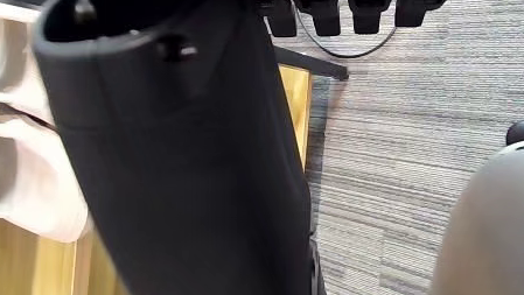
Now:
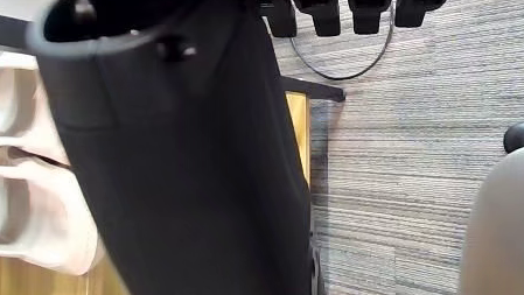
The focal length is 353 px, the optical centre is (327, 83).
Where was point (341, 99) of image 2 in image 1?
[344, 78]
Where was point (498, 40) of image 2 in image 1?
[514, 32]
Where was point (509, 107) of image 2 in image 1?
[516, 103]
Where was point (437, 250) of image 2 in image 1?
[425, 236]
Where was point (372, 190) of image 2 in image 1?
[367, 172]
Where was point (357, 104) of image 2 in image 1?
[360, 84]
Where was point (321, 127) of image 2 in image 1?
[321, 105]
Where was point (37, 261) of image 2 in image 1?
[23, 224]
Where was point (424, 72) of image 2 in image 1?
[432, 58]
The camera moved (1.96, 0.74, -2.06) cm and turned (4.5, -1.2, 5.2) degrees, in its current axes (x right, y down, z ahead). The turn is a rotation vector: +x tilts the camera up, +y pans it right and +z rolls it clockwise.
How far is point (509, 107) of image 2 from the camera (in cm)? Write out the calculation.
In image 1: (516, 103)
Lens distortion: small
Without the rotation = (516, 103) rotated by (-4.5, 1.2, -5.2) degrees = (529, 113)
Parallax in x = 529 - 509 = 20 px
Pixels from centre = 529 - 327 = 202 px
Depth = (focal length × move right - pixels from centre × move ahead) / parallax = (353 × 1.96 - 202 × (-2.06)) / 20 = (691.88 - (-416.12)) / 20 = 1108 / 20 = 55.4 cm
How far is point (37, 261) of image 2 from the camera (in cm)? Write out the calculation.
In image 1: (23, 224)
Lens distortion: small
Without the rotation = (23, 224) rotated by (-4.5, 1.2, -5.2) degrees = (40, 282)
Parallax in y = 282 - 261 = 21 px
Pixels from centre = 282 - 83 = 199 px
Depth = (focal length × move down - pixels from centre × move ahead) / parallax = (353 × 0.74 - 199 × (-2.06)) / 21 = (261.22 - (-409.94)) / 21 = 671.16 / 21 = 32.0 cm
